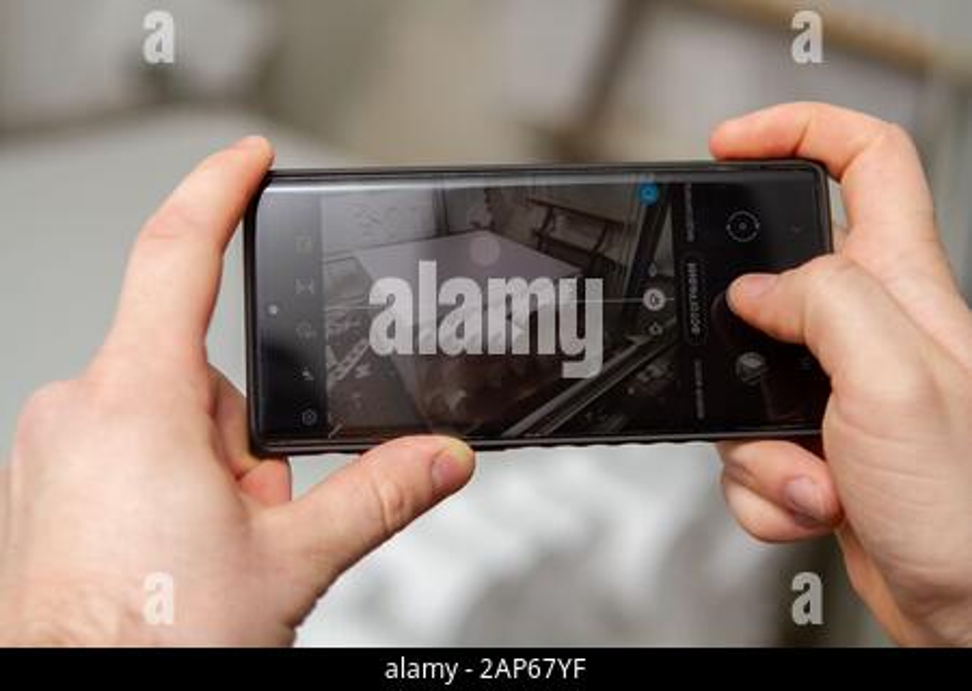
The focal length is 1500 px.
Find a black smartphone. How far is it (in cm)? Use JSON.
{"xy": [525, 303], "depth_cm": 42.4}
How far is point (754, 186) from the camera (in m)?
0.428
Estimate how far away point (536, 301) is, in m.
0.424
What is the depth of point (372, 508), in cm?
38.4
